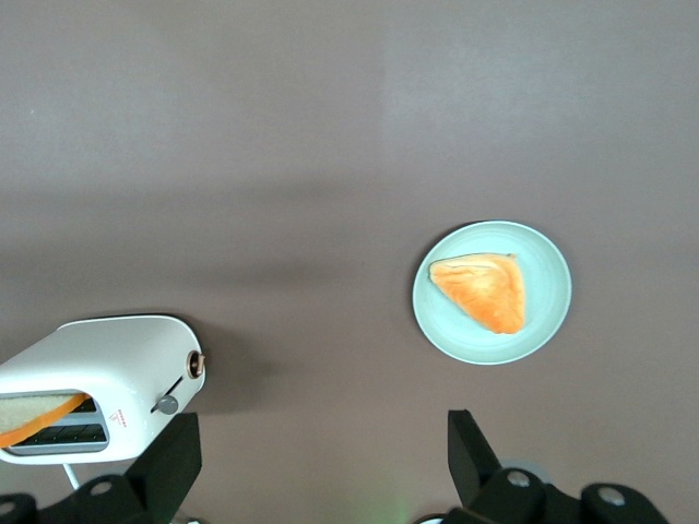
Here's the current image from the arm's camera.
- How far to the left or right of where the gripper is pointing is the toaster? Round it.
- left by 28 cm
- What's the remaining forward stroke to the toaster? Round it.
- about 33 cm
